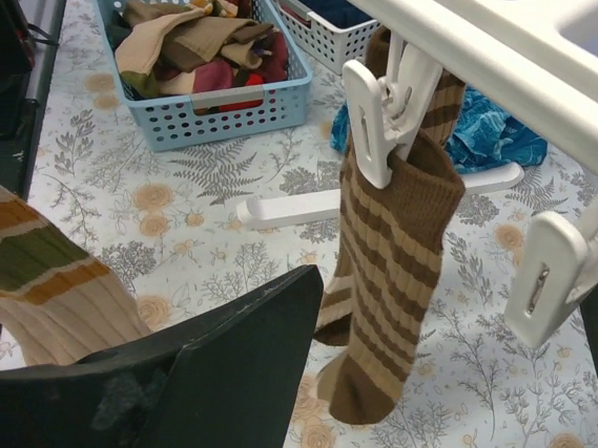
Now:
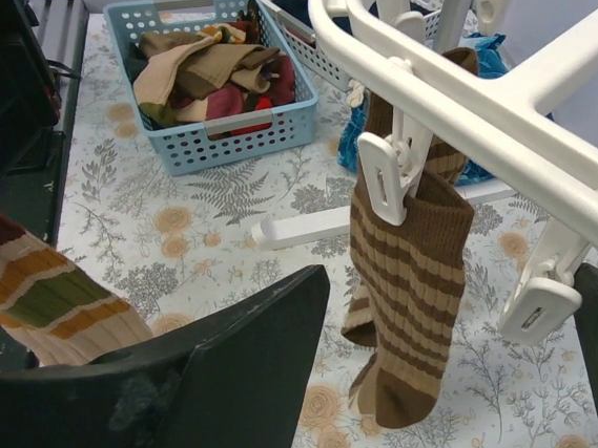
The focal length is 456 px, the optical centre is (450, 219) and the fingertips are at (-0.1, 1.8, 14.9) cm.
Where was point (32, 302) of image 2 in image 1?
[0, 263]
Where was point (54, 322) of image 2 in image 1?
[26, 285]
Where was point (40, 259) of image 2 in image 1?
[9, 212]
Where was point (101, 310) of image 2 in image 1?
[78, 273]
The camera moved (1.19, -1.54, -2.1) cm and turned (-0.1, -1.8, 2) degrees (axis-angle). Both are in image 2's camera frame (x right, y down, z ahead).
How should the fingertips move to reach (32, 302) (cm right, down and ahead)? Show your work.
In image 1: (0, 263)
Lens distortion: small
Corrected for the turn = (0, 263) rotated by (0.1, 1.8, -2) degrees = (29, 276)
Parallax in y = 276 - 302 = -26 px
Pixels from centre = 276 - 219 = 57 px
Depth = (focal length * move down - pixels from centre * move ahead) / parallax = (456 * (-1.54) - 57 * (-2.1)) / (-26) = (-702.24 - (-119.7)) / (-26) = -582.54 / (-26) = 22.4 cm
Right of the camera ~ -20.8 cm
Down from the camera ~ 4.2 cm
From the fingertips = (right, down, depth) - fingertips = (-20.8, 4.2, 22.4) - (-0.1, 1.8, 14.9) = (-20.7, 2.4, 7.5) cm
Between the fingers? no
